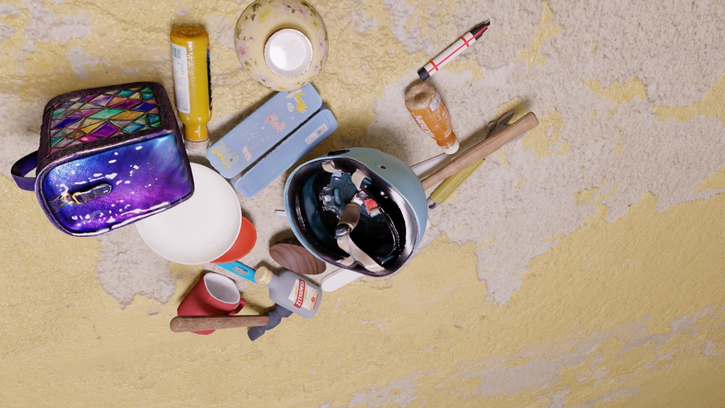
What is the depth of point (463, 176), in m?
1.044
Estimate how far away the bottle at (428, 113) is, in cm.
94.3
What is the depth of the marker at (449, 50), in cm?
88.5
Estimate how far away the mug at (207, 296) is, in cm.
104.8
